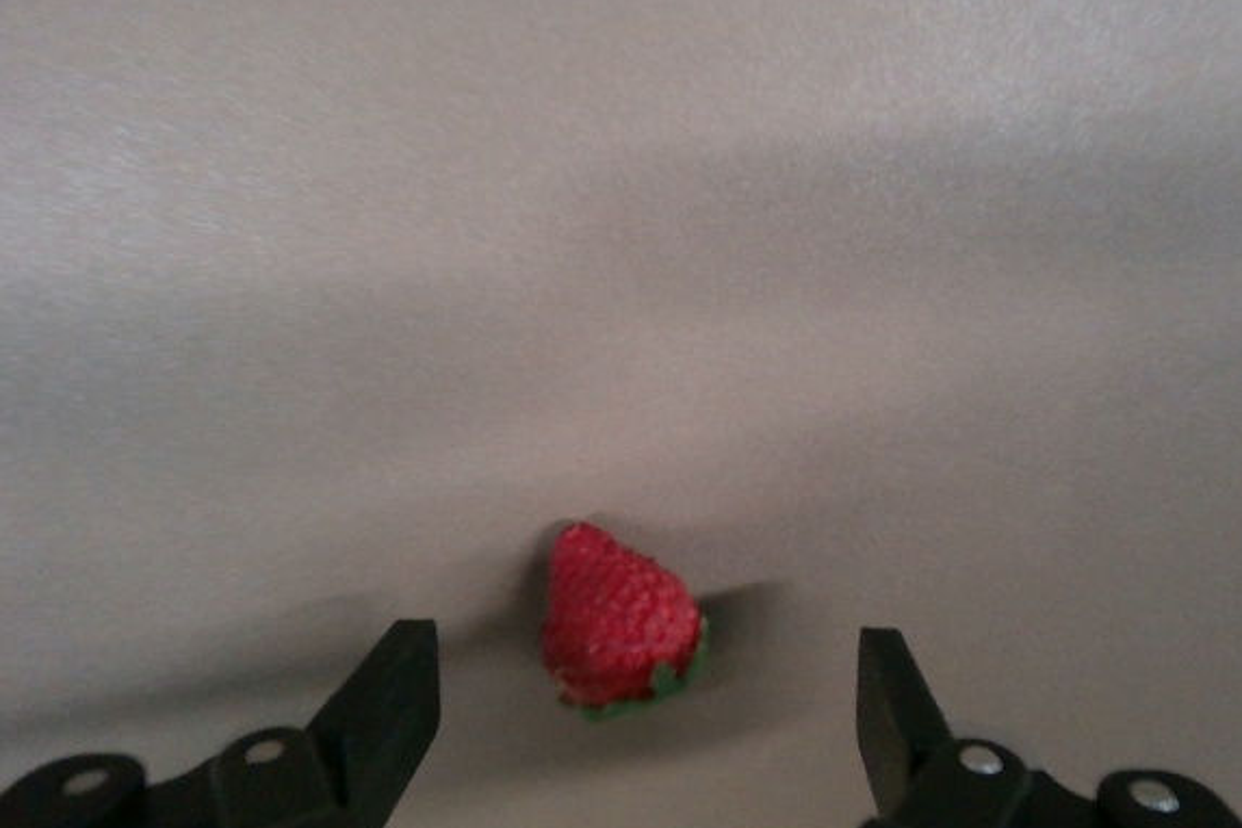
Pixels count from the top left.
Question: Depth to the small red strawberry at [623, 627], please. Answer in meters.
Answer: 0.147 meters

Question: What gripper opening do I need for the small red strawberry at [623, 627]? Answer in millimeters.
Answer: 29 millimeters

